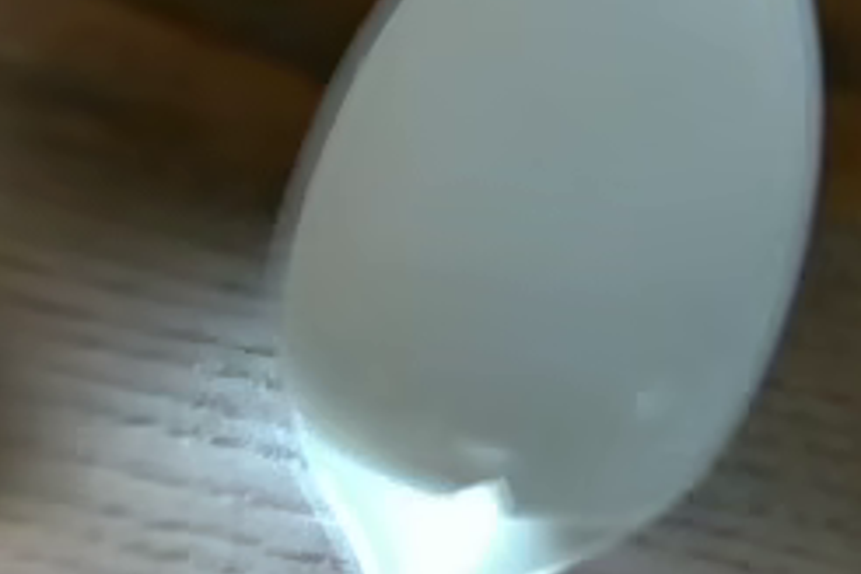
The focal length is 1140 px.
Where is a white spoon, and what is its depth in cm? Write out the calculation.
Pixel: (558, 176)
Opposite edges: (285, 281), (792, 281)
Size in the image = 792 - 285 = 507 px
Actual size ~ 4.1 cm
Distance from the camera = focal length * actual size / size in the image = 1140 * 4.1 / 507 = 9.2 cm
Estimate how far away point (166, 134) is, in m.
0.090
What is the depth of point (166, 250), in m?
0.094
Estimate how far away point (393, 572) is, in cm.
10.5
